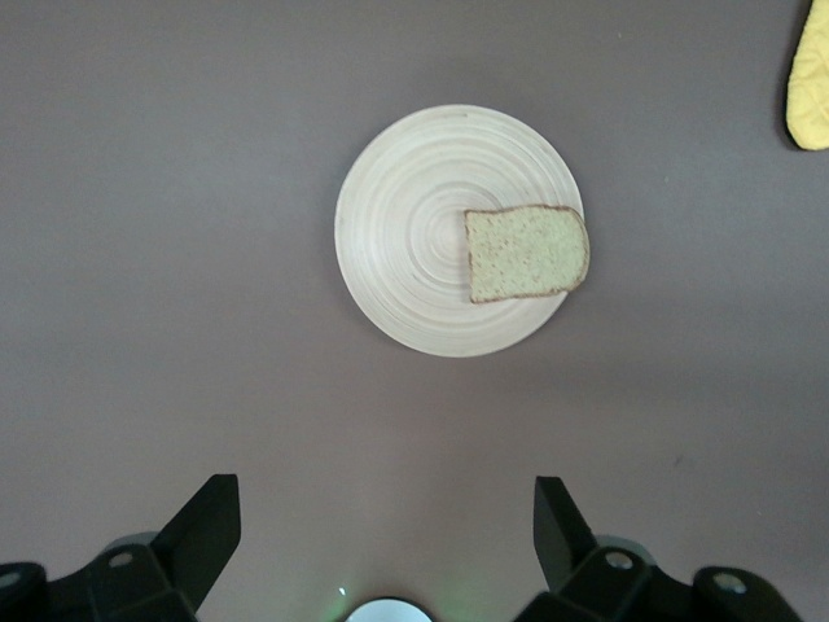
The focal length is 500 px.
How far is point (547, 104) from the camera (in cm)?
61.8
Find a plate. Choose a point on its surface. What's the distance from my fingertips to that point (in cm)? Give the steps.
Where the fingertips would meet: pixel (387, 506), depth ~ 16.4 cm
Plate: pixel (447, 161), depth ~ 61.4 cm
Ahead = object depth - fingertip depth = 61.4 - 16.4 = 45.0 cm
Right of the fingertips ~ 4.6 cm
Down from the fingertips ~ -25.2 cm
Total distance = sqrt(ahead**2 + right**2 + down**2) = sqrt(45.0**2 + 4.6**2 + (-25.2)**2) = 51.8 cm
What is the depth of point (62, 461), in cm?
73.0
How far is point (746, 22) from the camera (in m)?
0.59
